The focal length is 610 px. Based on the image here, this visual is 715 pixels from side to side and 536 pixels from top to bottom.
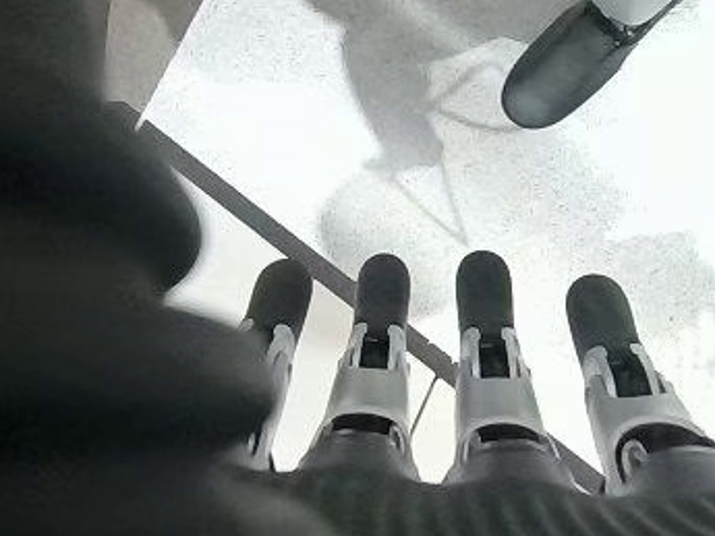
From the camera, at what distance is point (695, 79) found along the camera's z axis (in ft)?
1.688

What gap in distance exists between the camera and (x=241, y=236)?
529 millimetres

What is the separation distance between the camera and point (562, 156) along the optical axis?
0.556 metres

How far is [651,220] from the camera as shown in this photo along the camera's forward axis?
0.546 m

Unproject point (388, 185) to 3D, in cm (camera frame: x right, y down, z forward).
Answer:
(3.1, -8.1, 59.9)

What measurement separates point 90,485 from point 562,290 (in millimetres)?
566

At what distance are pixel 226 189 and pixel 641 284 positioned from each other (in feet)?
1.314

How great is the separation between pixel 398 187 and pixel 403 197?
0.011m

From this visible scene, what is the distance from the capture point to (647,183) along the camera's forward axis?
0.541m

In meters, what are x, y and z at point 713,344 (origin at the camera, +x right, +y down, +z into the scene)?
(0.326, 0.069, 0.549)

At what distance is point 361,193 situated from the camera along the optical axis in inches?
23.90

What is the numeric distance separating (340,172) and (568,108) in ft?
0.716

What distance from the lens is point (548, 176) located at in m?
0.562

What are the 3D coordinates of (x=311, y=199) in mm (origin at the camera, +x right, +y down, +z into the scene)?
(-45, -69, 620)

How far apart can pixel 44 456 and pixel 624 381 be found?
91 millimetres

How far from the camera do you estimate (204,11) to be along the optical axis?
61.7cm

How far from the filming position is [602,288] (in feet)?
0.432

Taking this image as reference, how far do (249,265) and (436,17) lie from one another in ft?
0.919
